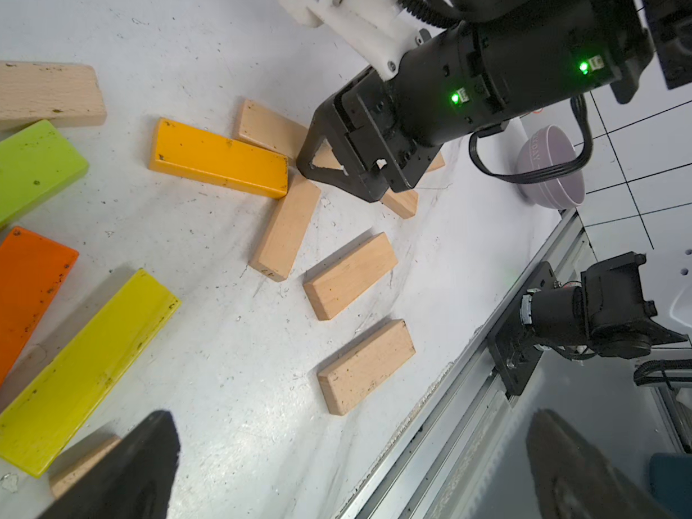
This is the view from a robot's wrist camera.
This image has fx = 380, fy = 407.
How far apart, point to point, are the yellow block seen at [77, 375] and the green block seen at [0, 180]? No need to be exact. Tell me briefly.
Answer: Just about 93 mm.
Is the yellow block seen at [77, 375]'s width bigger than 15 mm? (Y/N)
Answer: Y
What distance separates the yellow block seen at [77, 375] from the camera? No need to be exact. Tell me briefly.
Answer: I'd estimate 177 mm.
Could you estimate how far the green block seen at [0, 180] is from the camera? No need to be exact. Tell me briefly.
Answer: I'd say 177 mm.
